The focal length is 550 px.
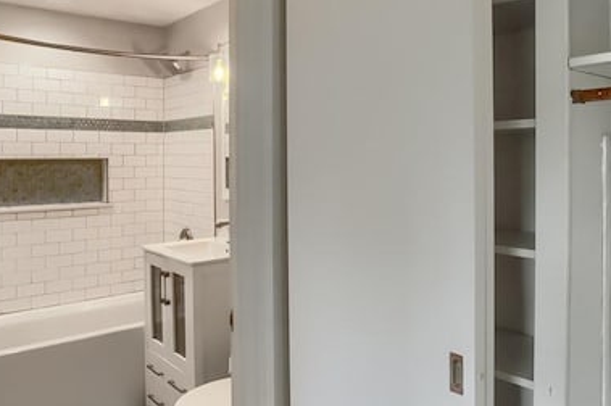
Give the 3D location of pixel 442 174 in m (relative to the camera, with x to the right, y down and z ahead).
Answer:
(0.30, -0.06, 1.17)

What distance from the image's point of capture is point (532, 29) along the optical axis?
4.87 ft

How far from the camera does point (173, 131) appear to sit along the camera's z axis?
4229 millimetres

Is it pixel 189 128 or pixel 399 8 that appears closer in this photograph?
pixel 399 8

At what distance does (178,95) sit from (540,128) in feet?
10.9

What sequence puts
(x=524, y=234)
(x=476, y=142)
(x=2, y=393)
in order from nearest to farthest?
(x=476, y=142) → (x=524, y=234) → (x=2, y=393)

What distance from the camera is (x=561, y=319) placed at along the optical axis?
119cm

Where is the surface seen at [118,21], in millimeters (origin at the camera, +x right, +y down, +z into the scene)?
(-1343, -1322, 4081)

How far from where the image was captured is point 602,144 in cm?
126

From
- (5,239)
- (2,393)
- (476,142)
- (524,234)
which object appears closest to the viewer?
(476,142)

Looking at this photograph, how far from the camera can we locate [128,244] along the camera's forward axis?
428 centimetres

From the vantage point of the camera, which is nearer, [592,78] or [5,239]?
[592,78]

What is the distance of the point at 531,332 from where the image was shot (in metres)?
1.54

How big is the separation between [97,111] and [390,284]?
3.33 m

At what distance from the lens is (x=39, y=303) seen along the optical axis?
3.95 meters

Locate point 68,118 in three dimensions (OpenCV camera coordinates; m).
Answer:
(-1.62, -0.60, 3.98)

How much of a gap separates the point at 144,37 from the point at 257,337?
308 cm

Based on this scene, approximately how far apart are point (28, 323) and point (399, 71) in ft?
11.0

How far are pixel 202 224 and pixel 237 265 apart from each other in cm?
217

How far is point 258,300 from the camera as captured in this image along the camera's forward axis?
181cm

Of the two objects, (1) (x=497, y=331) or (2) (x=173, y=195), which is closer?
(1) (x=497, y=331)

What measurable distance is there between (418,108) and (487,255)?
0.36 m

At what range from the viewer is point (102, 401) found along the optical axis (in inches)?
131
